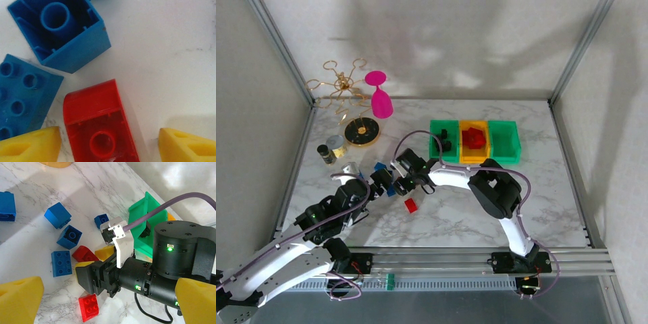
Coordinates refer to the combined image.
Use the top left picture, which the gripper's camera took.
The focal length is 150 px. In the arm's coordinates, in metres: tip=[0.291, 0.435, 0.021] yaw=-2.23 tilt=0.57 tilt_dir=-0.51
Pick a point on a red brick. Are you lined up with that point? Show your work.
Red brick: at (97, 133)
Spot straight below the gripper: (109, 135)
Offset right in the image ≈ -0.004 m
Offset up in the image ≈ 0.004 m
Image right, in the arm's axes = (cos(yaw), sin(yaw)) = (cos(-2.23), sin(-2.23)) = (-0.612, -0.790)
Image up, in the arm's axes = (-sin(yaw), cos(yaw)) = (0.790, -0.612)
Move = offset right × image right + offset up × image up = -0.004 × (-0.612, -0.790) + 0.004 × (0.790, -0.612) = (0.006, 0.001) m
New position = tip + move = (0.291, 0.435) + (0.006, 0.001) = (0.297, 0.436) m
Length of the move = √(0.006² + 0.001²) = 0.006 m
Lined up (within 0.02 m)? 0.006 < 0.02, so yes
